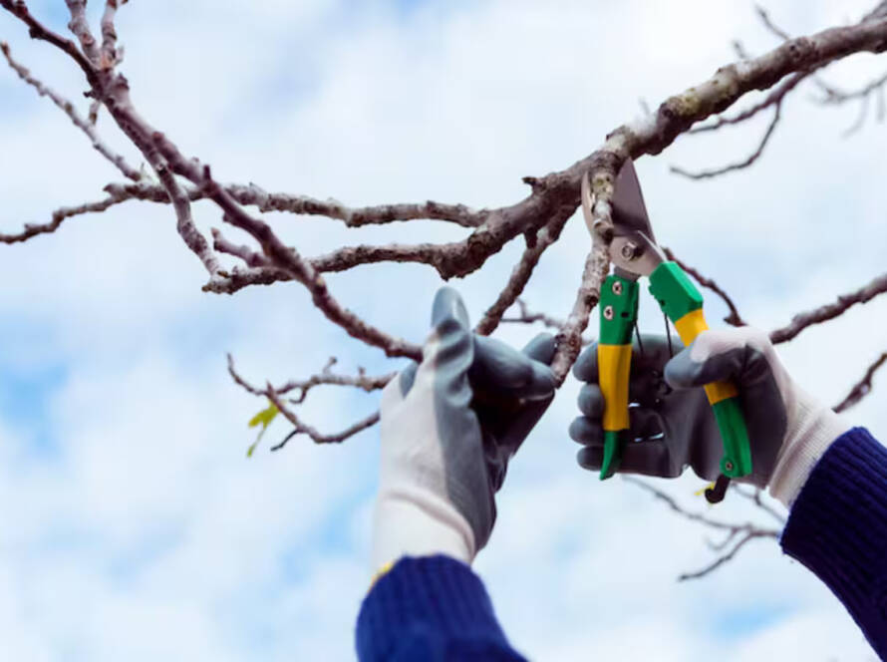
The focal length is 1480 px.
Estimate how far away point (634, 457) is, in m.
0.963
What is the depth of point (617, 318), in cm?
93.5
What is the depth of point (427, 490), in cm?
78.3
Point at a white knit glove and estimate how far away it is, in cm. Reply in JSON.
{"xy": [454, 437], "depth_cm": 78.8}
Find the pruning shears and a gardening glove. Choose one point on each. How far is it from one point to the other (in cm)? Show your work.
Pruning shears: at (624, 321), depth ≈ 93.4 cm
Gardening glove: at (691, 415), depth ≈ 95.9 cm
Offset across the image ≈ 7.6 cm
Depth offset = 95.9 − 93.4 = 2.5 cm
Total distance = √(offset across the image² + depth offset²) = √(7.6² + 2.5²) = 8.0 cm
